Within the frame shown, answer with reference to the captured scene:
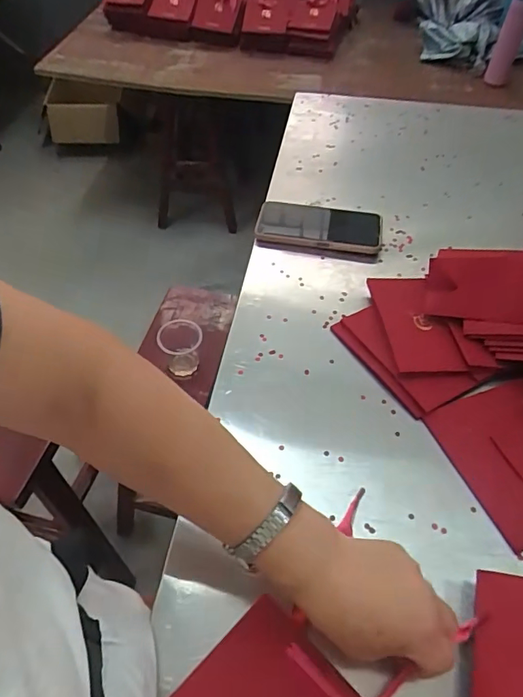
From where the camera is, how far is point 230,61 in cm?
159.9

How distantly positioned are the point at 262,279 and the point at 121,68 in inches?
53.05

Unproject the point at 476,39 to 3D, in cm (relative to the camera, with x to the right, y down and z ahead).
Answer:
(71.8, -103.0, 162.9)

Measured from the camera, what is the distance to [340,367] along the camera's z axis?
0.52 meters

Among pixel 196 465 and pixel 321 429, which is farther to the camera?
pixel 321 429

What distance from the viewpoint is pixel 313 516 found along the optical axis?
34.1cm

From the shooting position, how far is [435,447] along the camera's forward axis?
1.524ft

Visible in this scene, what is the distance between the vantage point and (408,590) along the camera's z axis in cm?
31.4

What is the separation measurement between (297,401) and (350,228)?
29.3 centimetres

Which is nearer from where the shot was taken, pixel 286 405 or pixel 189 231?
pixel 286 405

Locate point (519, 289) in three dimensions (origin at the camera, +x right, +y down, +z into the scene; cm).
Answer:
(26.6, -6.0, 50.4)

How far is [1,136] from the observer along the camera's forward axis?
2.09 metres

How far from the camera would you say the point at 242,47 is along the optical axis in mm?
1700

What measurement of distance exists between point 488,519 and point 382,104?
0.76 m

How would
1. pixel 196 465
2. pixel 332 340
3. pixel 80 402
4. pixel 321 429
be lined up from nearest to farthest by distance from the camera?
pixel 80 402
pixel 196 465
pixel 321 429
pixel 332 340

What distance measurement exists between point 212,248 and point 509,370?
1.62 m

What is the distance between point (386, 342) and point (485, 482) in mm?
167

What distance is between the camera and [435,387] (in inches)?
19.60

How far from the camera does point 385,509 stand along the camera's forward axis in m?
0.43

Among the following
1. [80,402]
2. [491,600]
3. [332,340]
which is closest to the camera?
[80,402]

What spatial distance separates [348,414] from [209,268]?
1.67 meters

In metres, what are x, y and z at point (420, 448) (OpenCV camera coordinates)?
(0.150, 0.094, 0.463)

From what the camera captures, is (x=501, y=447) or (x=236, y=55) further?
(x=236, y=55)
